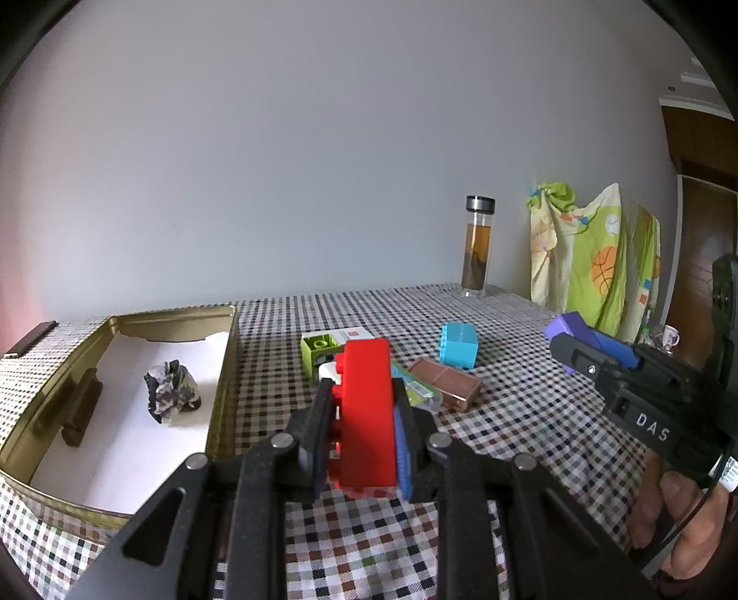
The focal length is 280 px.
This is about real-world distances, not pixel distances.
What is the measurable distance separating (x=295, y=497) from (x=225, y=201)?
50.5 centimetres

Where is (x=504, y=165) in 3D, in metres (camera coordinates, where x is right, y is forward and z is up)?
(0.376, 0.591, 0.389)

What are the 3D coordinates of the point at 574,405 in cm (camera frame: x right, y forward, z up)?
(22.5, 22.3, -9.5)

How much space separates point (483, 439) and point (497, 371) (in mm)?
120

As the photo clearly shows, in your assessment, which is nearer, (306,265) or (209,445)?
(209,445)

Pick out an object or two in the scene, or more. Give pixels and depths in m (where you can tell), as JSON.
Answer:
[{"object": "red toy brick", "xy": [366, 410], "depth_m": 0.100}, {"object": "cyan brick", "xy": [458, 343], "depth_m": 0.301}, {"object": "purple block", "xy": [585, 337]}, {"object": "green brick", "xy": [318, 351], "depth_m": 0.254}, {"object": "gold tin", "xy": [222, 382], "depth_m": 0.183}, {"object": "brown bar", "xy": [444, 382], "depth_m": 0.251}]

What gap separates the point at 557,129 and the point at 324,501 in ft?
3.597

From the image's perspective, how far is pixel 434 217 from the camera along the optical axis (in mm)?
582

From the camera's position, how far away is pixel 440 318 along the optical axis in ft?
1.481

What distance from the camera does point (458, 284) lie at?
25.82 inches

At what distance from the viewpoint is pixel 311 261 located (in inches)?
20.94

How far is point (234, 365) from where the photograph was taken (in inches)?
9.72

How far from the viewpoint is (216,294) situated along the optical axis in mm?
490

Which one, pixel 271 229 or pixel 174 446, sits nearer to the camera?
pixel 174 446

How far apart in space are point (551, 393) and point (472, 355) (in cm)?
10.5

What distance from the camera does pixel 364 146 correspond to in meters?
0.481

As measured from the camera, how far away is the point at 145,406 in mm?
197

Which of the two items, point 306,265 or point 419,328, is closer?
point 419,328
